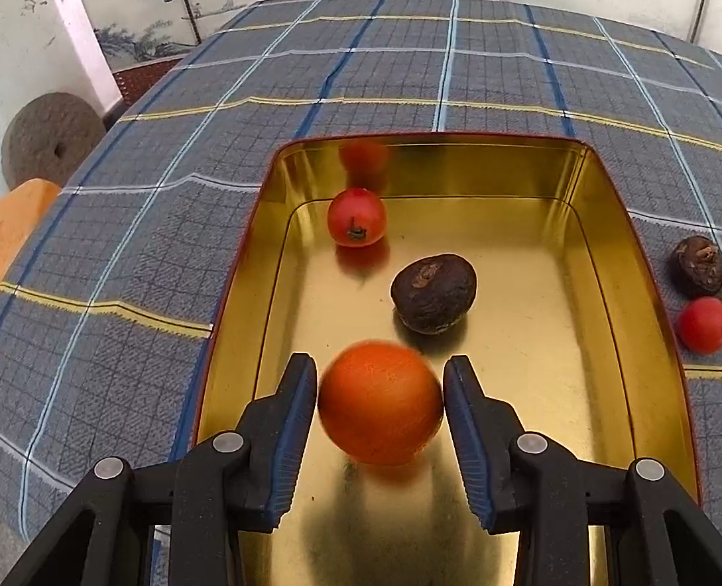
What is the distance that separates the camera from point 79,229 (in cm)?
26.8

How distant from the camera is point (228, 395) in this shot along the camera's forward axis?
0.500 ft

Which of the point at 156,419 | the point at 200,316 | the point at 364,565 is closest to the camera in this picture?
the point at 364,565

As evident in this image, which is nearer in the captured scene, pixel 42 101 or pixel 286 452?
pixel 286 452

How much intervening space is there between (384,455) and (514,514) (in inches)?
2.06

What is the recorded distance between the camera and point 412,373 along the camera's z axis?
0.368ft

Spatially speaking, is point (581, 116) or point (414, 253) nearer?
point (414, 253)

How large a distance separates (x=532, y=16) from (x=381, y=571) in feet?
1.907

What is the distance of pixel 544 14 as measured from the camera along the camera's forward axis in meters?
0.411

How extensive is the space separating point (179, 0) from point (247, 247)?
1313mm

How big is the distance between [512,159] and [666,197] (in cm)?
13.3

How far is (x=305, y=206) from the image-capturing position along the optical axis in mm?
239

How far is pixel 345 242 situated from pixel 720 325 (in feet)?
0.671

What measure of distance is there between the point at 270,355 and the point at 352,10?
479 millimetres

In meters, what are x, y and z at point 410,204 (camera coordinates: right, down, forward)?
(0.029, -0.052, 0.236)

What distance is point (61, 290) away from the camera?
23.5 centimetres

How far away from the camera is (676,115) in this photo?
0.272 meters

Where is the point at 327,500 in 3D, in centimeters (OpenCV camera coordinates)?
(-1.5, 8.7, 15.5)

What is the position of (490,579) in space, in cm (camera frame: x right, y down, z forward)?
(5.0, 11.7, 12.9)

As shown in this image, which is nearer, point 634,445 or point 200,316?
point 634,445

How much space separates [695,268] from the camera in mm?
169

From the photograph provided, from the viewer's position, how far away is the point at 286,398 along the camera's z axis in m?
0.099

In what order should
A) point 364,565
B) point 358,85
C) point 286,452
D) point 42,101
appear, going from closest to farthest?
1. point 286,452
2. point 364,565
3. point 358,85
4. point 42,101
